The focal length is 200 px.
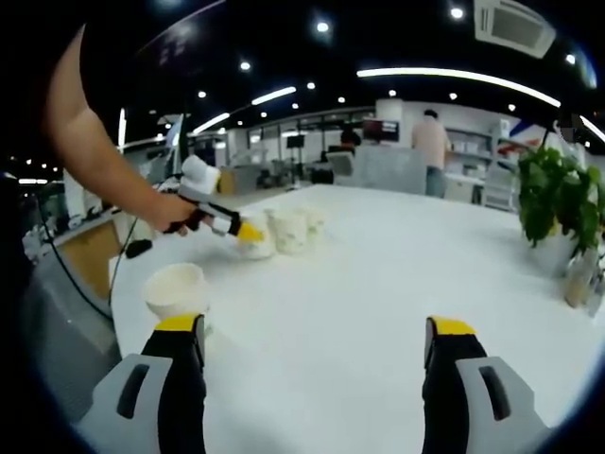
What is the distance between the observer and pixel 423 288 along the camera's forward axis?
0.280m

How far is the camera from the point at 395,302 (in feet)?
0.854

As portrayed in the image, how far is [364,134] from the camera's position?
2703 millimetres

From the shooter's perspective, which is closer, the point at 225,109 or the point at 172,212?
the point at 172,212

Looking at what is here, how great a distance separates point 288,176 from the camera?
5.946m

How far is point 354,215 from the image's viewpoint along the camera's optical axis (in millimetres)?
652

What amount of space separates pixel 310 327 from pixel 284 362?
0.200 feet

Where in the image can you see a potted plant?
[557,213]

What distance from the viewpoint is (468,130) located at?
3.227 meters

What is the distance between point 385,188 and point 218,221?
971 mm

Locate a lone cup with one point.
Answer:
[175, 288]

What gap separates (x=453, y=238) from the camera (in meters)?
0.444

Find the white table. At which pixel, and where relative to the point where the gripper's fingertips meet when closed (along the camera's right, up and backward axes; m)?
[378, 284], offset (0.097, -0.033, -0.178)

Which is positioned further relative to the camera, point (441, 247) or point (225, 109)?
point (225, 109)

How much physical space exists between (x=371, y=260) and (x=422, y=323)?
17.7 centimetres

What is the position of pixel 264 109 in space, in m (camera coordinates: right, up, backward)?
(-1.451, 3.687, -5.207)

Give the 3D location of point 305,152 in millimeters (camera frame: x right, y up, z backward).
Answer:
(-180, 2355, -5806)

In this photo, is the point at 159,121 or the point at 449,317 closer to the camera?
the point at 449,317

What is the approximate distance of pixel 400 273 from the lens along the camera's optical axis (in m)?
0.325

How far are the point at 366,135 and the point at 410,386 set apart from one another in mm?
3099
